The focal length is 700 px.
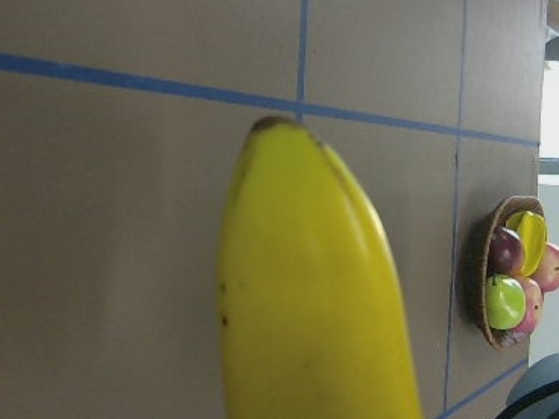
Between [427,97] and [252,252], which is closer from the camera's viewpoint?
[252,252]

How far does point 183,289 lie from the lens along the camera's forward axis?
553 mm

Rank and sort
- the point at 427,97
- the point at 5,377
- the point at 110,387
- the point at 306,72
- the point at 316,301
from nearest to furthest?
the point at 316,301 < the point at 5,377 < the point at 110,387 < the point at 306,72 < the point at 427,97

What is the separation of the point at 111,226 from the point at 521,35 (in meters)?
0.91

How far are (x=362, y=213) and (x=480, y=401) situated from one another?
3.588ft

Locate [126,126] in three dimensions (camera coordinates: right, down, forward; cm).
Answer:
(-10.7, -5.8, 48.9)

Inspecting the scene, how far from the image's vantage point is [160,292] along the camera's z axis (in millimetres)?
533

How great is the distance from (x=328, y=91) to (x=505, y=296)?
18.96 inches

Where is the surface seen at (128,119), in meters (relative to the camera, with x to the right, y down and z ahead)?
(-0.106, -0.063, 0.489)

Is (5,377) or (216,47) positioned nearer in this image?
(5,377)

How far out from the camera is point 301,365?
12.2 centimetres

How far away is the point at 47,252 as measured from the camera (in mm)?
447

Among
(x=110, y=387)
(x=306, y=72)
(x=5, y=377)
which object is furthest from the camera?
(x=306, y=72)

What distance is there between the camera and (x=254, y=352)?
126 millimetres

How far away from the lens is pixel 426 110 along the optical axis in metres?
0.89

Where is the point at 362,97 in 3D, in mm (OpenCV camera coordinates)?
(89, -120, 754)

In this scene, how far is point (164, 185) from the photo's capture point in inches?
20.67

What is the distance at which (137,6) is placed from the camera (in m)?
0.49

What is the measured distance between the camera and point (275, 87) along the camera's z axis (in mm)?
625

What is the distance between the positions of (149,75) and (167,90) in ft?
0.07

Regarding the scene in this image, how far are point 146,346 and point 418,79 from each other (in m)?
0.50

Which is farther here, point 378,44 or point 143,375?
point 378,44

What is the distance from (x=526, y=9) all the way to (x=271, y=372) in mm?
1194
